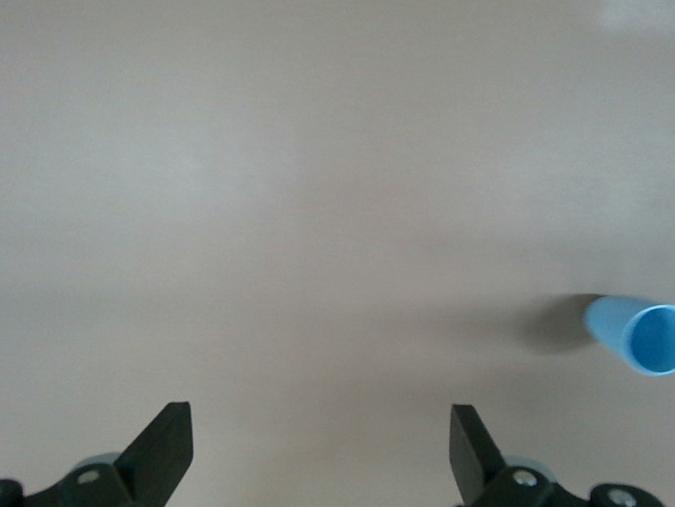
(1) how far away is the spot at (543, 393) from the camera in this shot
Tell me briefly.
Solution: Close to 56.5 centimeters.
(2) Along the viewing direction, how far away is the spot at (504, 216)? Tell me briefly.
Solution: I'd say 54.2 centimeters.
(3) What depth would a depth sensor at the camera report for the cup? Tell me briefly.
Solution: Close to 50.6 centimeters.
